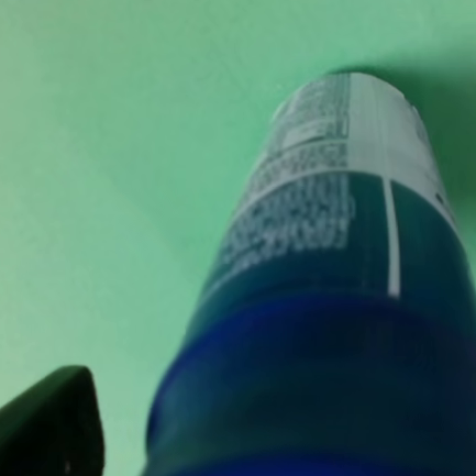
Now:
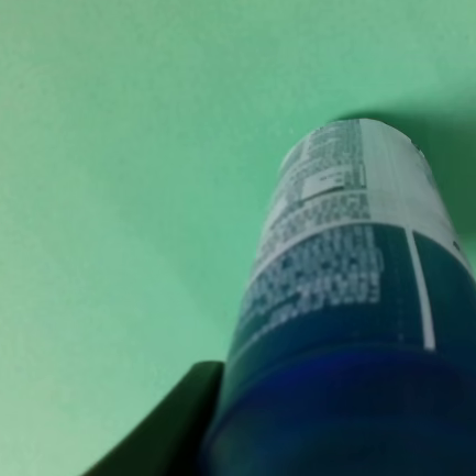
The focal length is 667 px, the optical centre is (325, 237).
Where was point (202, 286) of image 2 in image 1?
[190, 248]
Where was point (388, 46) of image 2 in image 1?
out of view
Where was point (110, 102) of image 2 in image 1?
[92, 56]
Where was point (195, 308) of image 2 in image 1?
[182, 270]
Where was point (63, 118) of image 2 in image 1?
[44, 72]
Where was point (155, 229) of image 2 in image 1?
[141, 188]
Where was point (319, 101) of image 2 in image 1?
[309, 55]
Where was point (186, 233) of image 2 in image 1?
[172, 193]
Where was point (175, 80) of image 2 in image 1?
[160, 33]
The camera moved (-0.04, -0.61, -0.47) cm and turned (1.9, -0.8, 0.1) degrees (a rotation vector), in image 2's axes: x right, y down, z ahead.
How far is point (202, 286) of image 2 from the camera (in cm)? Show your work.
Match in image 1: (190, 248)
Lens distortion: small
Corrected for the turn = (190, 248) rotated by (-1.9, 0.8, -0.1) degrees = (200, 270)
Disparity in y = 270 - 286 = -16 px
Pixels from centre = 270 - 237 = 33 px
Depth = (focal length * move down - pixels from centre * move ahead) / disparity = (667 * (-0.61) - 33 * (-0.47)) / (-16) = (-406.87 - (-15.51)) / (-16) = -391.36 / (-16) = 24.5 cm
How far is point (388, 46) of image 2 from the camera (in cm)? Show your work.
Match in image 1: out of view, so can't triangulate
Estimated depth ~ 21.7 cm
